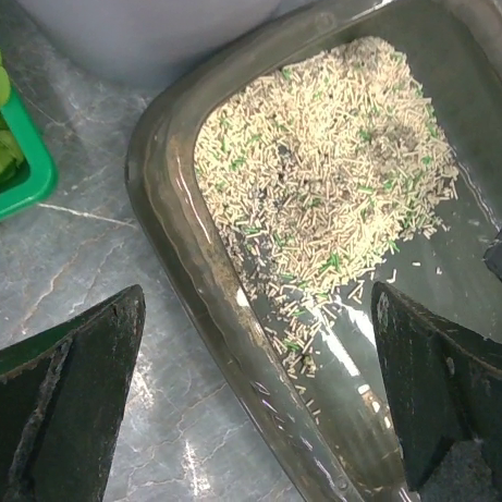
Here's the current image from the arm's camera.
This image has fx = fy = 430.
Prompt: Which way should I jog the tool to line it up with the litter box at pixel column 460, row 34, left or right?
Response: Right

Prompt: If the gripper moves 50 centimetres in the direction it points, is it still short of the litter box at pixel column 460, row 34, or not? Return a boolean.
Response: False

